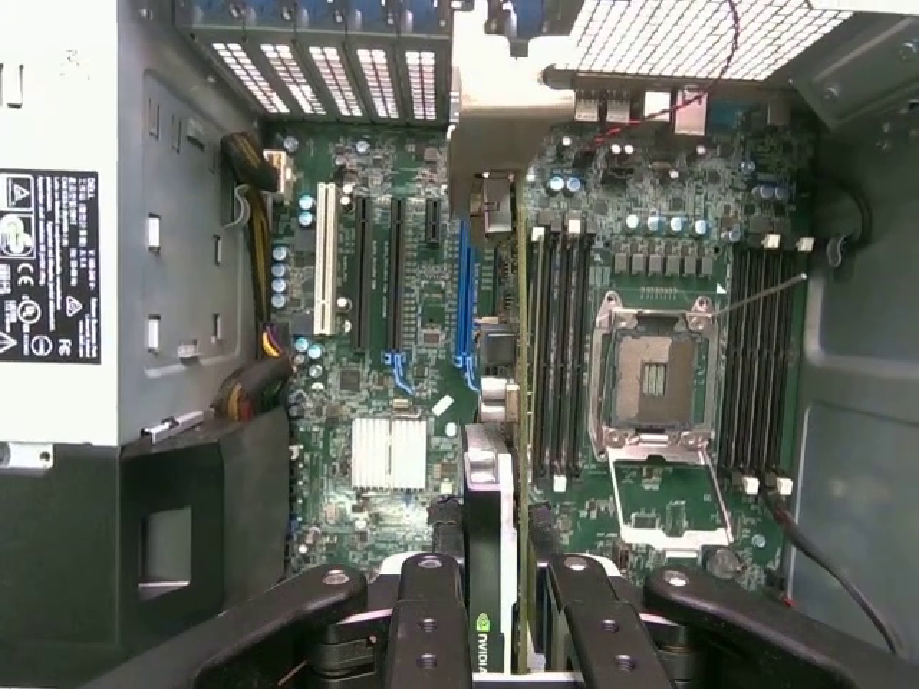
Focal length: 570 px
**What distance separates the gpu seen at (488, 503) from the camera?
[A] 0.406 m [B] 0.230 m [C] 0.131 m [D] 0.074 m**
C

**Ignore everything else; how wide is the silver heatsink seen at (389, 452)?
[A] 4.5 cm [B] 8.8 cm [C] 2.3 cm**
A

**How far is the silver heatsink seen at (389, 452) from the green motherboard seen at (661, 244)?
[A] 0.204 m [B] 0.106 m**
A

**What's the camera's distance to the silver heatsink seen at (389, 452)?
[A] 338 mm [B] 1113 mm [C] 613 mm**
A

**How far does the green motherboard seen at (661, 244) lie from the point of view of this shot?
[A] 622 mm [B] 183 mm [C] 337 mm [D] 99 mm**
C

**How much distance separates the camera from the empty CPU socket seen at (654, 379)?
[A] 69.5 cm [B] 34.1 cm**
B

